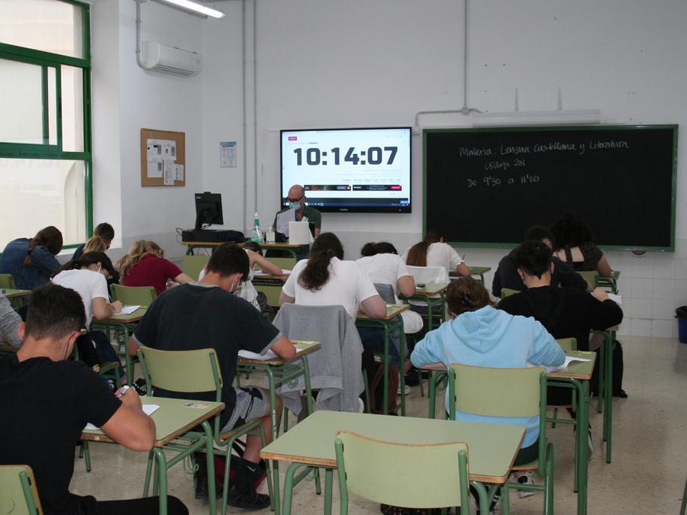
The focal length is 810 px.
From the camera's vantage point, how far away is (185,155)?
31.0 ft

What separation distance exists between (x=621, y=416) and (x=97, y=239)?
12.9 ft

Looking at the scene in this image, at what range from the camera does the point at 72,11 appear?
817cm

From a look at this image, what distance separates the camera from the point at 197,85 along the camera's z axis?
963 cm

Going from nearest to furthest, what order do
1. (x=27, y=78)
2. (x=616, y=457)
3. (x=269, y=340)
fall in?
(x=269, y=340) → (x=616, y=457) → (x=27, y=78)

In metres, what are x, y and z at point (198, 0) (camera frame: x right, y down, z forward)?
(-1.74, -3.08, 9.60)

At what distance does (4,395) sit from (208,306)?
140cm

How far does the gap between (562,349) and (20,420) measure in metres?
2.45

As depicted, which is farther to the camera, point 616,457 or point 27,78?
point 27,78

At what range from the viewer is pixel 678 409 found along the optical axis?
5638 mm

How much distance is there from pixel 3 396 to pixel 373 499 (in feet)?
3.46

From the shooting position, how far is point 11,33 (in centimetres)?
738

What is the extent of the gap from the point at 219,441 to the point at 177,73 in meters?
6.55

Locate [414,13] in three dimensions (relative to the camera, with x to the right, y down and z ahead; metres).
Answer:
(0.78, -2.67, 8.86)

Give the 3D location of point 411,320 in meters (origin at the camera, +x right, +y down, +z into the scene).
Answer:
(0.46, 0.42, 5.49)

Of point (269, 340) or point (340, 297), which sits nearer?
point (269, 340)

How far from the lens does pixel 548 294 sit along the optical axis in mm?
4135

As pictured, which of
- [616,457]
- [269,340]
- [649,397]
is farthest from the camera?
[649,397]

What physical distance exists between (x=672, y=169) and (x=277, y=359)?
582 cm

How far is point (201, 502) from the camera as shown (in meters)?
3.89

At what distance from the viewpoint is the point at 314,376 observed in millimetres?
4287

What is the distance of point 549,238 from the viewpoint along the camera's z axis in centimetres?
594

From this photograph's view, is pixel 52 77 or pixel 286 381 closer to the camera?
pixel 286 381
